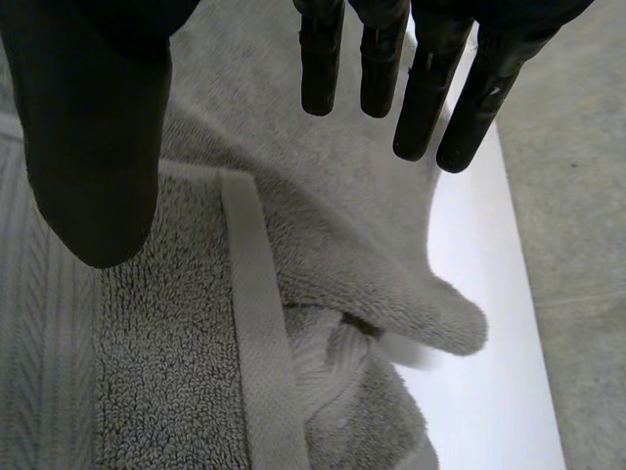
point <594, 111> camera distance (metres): 0.611
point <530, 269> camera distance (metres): 0.595
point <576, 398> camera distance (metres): 0.498
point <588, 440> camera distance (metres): 0.475
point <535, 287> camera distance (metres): 0.581
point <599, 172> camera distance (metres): 0.574
